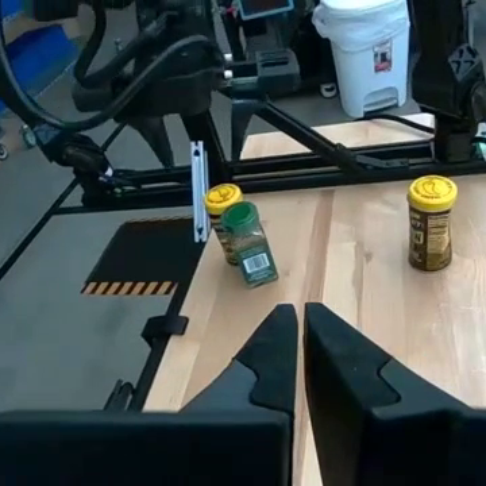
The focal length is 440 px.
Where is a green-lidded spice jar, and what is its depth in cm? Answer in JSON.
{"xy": [240, 220], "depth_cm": 50.2}
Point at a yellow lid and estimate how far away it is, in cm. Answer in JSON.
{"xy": [432, 188], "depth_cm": 45.4}
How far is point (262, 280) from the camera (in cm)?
55.7
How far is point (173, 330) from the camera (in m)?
0.542
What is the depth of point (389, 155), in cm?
67.4
